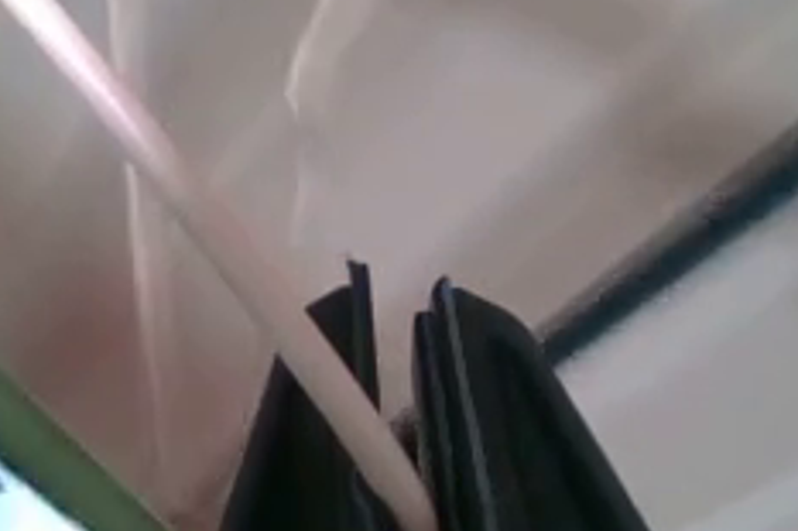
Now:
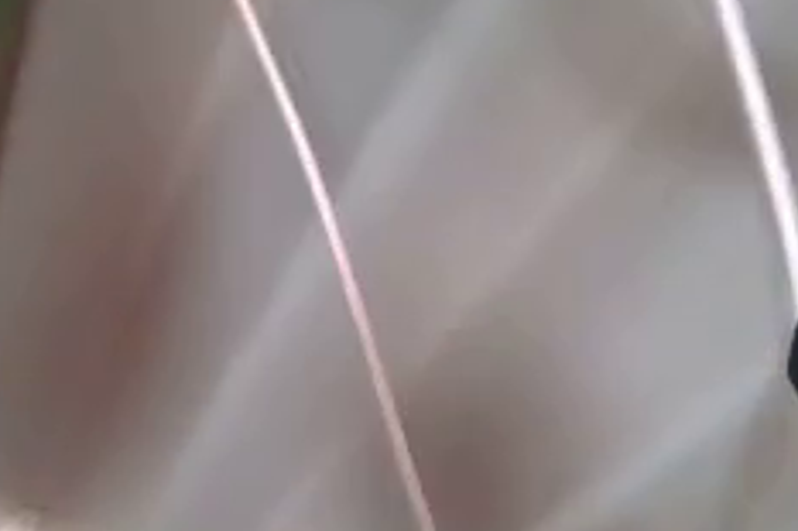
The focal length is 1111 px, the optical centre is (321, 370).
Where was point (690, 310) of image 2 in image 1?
[425, 107]
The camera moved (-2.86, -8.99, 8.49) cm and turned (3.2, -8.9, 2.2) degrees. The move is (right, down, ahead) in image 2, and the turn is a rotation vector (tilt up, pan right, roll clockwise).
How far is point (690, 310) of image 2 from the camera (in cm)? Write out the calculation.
Match in image 1: (425, 107)
Lens distortion: small
Corrected for the turn = (425, 107) rotated by (-3.2, 8.9, -2.2) degrees = (592, 159)
Parallax in y = 159 − 310 = -151 px
Pixels from centre = 159 − 370 = -211 px
Depth = (focal length × move down − pixels from centre × move ahead) / parallax = (1111 × (-8.99) − (-211) × 8.49) / (-151) = (-9987.89 − (-1791.39)) / (-151) = -8196.5 / (-151) = 54.3 cm
